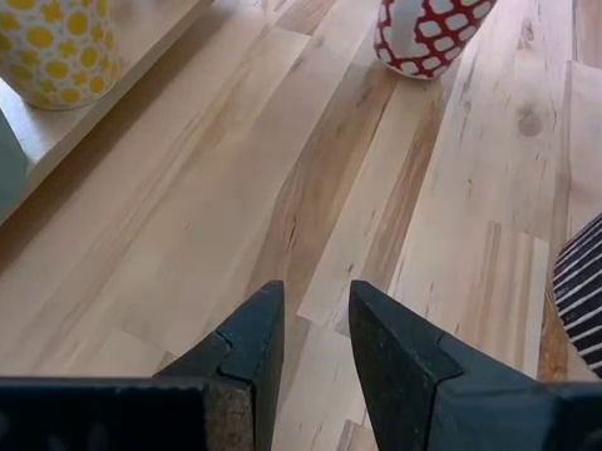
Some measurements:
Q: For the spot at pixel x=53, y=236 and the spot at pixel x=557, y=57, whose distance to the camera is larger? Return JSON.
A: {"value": "spot at pixel x=557, y=57"}
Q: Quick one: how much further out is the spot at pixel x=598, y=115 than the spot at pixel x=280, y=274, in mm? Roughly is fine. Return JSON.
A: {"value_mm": 96}
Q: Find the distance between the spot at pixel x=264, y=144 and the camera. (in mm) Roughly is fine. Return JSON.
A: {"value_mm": 298}
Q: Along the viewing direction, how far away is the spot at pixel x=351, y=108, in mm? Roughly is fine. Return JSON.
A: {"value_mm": 325}
